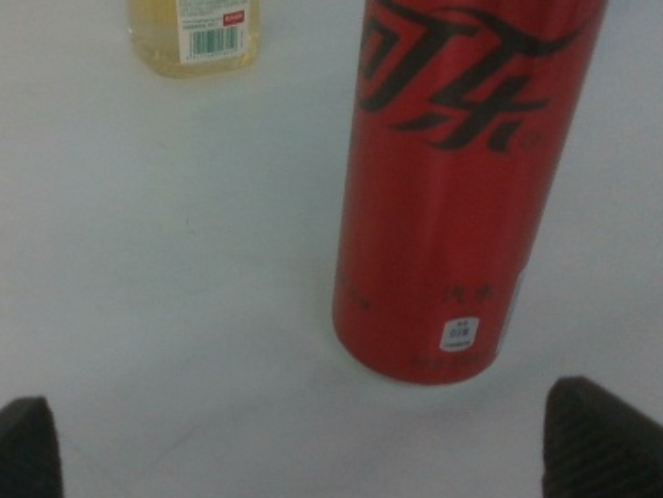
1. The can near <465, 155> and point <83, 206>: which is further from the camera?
point <83, 206>
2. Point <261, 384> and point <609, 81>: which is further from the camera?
point <609, 81>
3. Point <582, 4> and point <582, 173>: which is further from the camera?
point <582, 173>
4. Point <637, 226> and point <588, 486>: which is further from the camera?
point <637, 226>
